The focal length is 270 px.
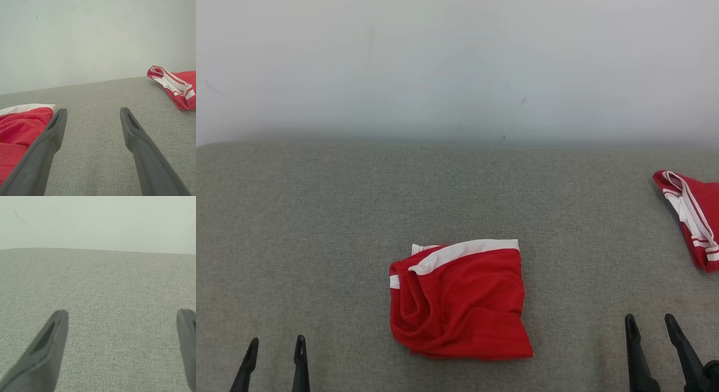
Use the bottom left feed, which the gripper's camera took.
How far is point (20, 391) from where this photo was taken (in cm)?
7.3

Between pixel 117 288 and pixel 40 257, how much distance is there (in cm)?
18.0

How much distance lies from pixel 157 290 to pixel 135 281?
0.041 meters

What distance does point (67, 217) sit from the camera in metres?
0.652

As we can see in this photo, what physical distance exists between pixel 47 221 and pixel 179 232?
0.313 meters

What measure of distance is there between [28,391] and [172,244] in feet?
2.014

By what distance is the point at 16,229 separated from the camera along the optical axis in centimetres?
68.6

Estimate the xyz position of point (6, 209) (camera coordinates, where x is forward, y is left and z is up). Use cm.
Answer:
(66.7, 21.7, 20.1)

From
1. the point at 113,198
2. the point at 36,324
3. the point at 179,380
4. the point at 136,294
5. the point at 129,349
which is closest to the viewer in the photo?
the point at 179,380

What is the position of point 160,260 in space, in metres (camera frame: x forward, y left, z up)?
(0.444, -0.102, 0.056)

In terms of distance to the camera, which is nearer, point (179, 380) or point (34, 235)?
point (179, 380)

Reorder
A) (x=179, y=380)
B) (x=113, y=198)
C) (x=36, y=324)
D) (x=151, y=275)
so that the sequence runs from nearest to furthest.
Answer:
(x=179, y=380) → (x=36, y=324) → (x=151, y=275) → (x=113, y=198)

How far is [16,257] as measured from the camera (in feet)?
1.589

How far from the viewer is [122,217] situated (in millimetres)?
630

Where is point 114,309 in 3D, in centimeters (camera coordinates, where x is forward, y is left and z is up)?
(31.1, -1.9, -1.8)

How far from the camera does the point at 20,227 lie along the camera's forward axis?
681mm

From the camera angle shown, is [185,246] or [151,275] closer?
[151,275]

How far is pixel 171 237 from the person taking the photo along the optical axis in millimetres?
631

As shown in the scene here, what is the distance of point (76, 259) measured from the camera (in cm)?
46.0

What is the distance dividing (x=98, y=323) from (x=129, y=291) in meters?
0.074

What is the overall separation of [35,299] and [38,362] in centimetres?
26.5

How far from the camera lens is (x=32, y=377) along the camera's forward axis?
0.258 feet

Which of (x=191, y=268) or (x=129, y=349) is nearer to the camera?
(x=129, y=349)
